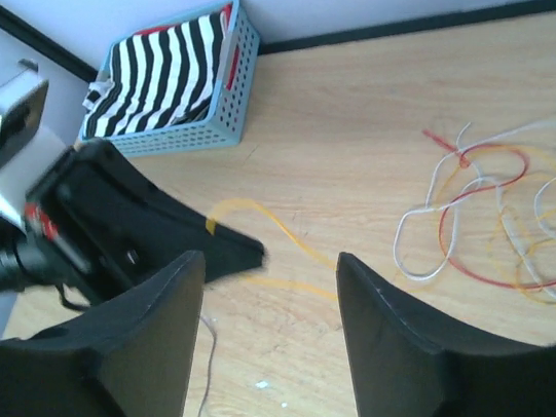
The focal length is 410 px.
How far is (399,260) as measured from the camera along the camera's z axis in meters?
0.423

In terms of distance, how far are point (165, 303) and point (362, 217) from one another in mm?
383

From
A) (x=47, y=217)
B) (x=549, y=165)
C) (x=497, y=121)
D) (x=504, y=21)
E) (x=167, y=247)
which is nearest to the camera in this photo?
(x=47, y=217)

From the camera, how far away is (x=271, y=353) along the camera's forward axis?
46.5 cm

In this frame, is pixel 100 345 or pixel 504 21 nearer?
pixel 100 345

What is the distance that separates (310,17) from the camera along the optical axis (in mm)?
588

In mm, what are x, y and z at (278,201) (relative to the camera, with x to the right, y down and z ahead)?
(0, -9, 529)

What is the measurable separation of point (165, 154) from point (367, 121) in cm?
34.7

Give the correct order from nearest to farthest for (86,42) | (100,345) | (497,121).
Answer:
(100,345) < (497,121) < (86,42)

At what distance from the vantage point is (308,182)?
51.3cm

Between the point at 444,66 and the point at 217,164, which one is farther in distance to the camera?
the point at 217,164

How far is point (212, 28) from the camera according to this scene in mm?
581

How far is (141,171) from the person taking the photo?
699mm

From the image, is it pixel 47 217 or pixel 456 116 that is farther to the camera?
pixel 456 116

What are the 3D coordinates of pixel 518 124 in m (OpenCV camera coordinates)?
(0.243, -0.085, 0.402)

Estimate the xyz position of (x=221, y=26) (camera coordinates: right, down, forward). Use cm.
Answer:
(-8.0, -25.9, 57.4)

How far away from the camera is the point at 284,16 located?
23.62 inches

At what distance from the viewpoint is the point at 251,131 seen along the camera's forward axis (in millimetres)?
592

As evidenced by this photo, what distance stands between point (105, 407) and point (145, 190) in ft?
0.632

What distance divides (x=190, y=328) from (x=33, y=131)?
162 mm

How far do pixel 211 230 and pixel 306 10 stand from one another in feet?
1.472

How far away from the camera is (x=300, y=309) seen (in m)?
0.464

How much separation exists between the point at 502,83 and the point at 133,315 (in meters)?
0.460
